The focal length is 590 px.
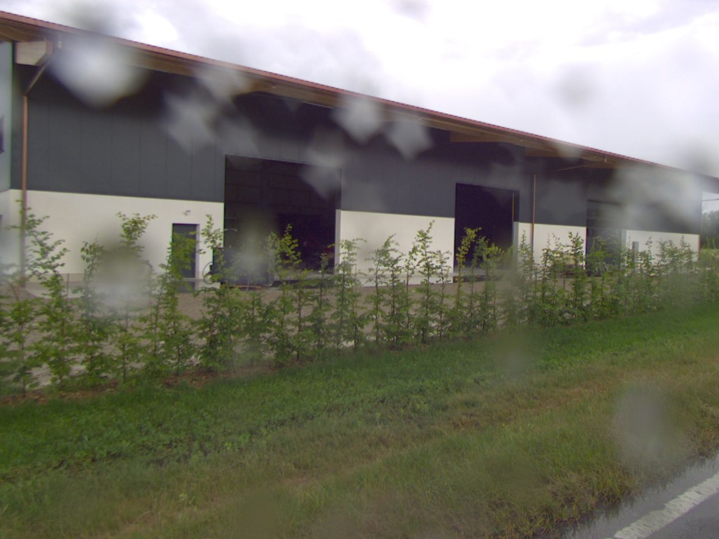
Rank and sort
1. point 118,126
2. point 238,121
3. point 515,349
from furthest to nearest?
point 238,121
point 118,126
point 515,349

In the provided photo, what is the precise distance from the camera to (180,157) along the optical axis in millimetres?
23385

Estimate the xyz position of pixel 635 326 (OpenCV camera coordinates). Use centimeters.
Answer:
(584, 115, 1214)

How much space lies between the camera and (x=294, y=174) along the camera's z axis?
51.7 metres

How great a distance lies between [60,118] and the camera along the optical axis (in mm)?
20753

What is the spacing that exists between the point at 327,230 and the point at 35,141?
31647mm

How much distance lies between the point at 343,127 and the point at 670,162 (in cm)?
2406

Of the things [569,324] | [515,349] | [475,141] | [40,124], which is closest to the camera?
[515,349]

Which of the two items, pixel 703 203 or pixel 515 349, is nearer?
pixel 515 349

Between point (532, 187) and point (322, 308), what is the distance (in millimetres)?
31956

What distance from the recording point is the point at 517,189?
121 feet

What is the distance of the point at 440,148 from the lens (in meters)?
32.0

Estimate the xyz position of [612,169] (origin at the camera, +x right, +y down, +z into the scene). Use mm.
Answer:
(19168, -7312, 43197)

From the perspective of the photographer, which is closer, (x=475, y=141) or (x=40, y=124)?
(x=40, y=124)

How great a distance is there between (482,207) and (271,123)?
147 ft

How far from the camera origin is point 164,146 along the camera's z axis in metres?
22.9

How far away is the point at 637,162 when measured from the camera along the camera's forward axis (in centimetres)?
3785

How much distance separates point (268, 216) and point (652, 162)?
3008 centimetres

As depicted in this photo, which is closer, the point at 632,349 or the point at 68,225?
the point at 632,349

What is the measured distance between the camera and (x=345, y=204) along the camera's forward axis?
2835cm

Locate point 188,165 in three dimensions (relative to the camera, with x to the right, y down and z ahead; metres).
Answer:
(-6.79, -3.98, 23.57)

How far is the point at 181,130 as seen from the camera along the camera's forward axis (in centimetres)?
2329

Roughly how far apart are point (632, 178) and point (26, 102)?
41290 mm
